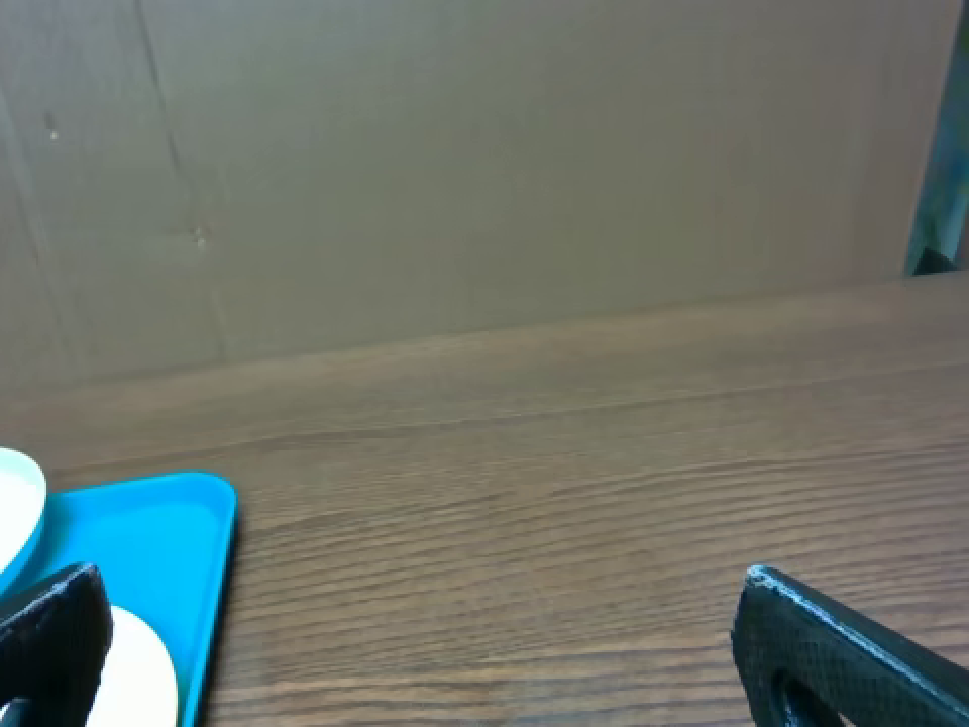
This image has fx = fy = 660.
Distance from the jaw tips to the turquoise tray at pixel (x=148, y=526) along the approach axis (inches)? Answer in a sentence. Along the tool axis, the turquoise tray at pixel (x=148, y=526) sits beyond the tool tip by 10.4 inches.
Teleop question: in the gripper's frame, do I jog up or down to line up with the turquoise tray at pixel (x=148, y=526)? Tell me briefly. Shift down.
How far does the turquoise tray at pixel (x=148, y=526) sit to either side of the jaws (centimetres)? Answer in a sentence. The left/right displacement of the turquoise tray at pixel (x=148, y=526) relative to the tool tip is 17.6 centimetres to the left.
